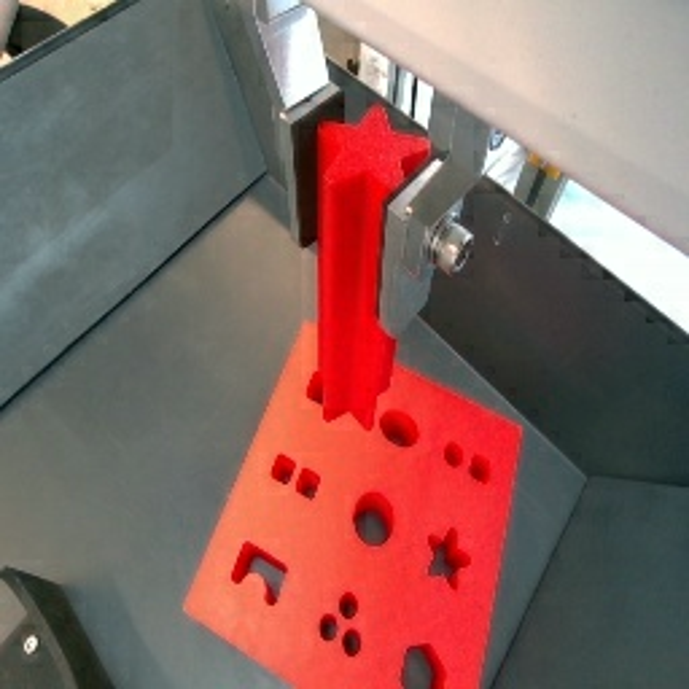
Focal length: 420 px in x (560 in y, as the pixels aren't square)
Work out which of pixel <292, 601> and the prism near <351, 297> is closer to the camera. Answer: The prism near <351, 297>.
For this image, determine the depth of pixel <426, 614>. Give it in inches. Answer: 13.2 inches.
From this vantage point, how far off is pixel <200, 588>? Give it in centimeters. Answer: 34.1 centimeters.
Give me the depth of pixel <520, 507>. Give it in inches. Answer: 16.5 inches.
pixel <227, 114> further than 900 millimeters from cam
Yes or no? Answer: No.
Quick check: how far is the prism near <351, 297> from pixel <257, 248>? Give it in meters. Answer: 0.412 meters.
